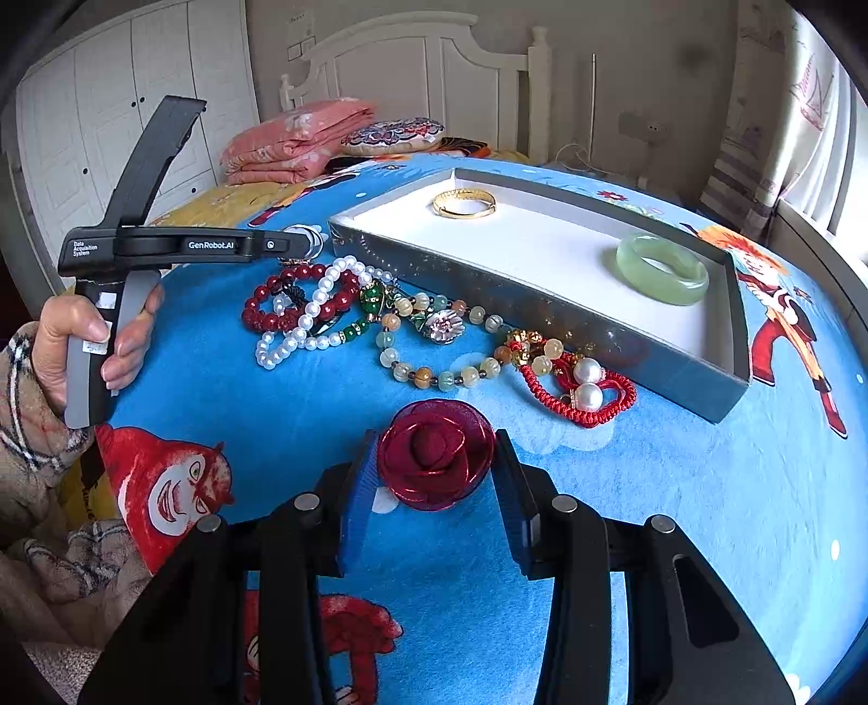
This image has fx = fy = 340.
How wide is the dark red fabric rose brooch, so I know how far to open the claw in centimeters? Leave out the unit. 3.7
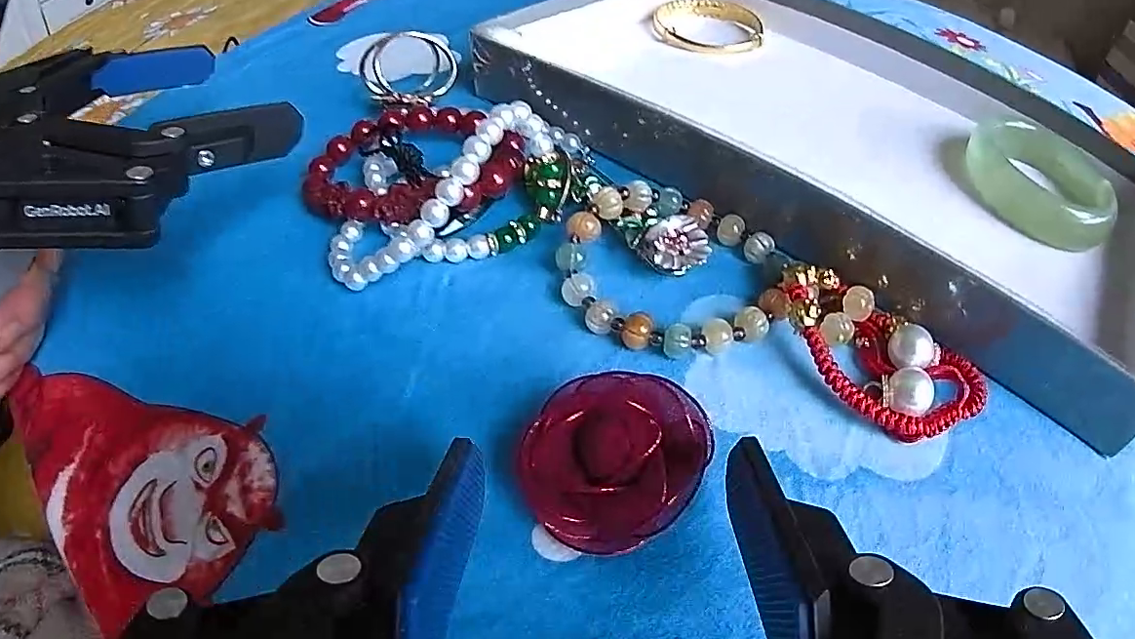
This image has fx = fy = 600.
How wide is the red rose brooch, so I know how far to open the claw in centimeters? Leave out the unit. 3.6
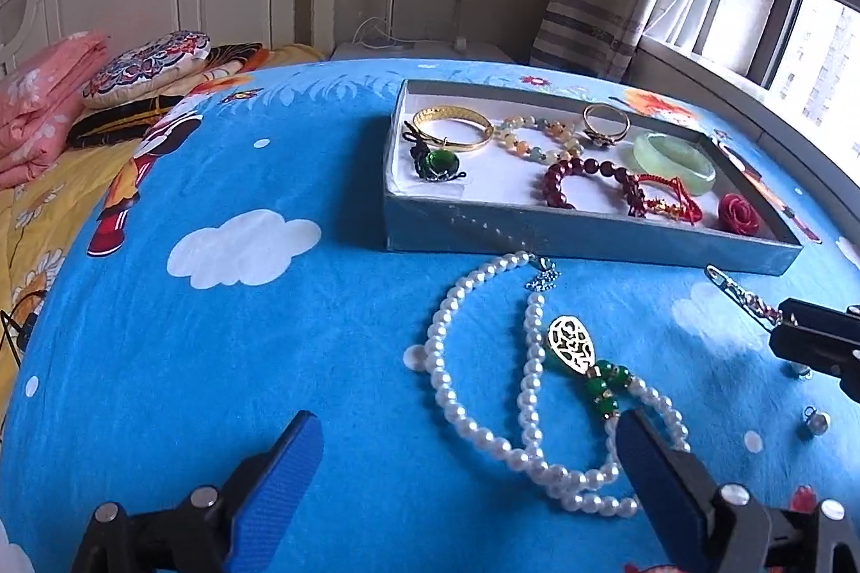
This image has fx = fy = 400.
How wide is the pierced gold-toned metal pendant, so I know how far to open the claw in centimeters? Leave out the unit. 2.6
